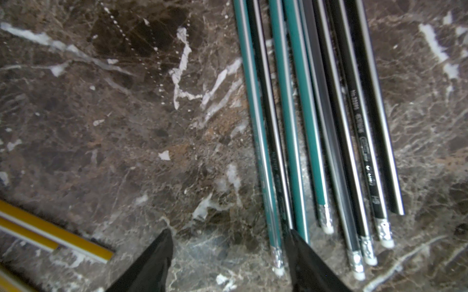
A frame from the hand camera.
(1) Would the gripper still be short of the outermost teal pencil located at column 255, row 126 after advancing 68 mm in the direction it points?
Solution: nope
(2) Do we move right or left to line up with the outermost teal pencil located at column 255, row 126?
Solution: right
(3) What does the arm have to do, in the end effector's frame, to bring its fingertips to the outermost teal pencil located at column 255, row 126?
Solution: 17 mm to the right, 52 mm up and 36 mm forward
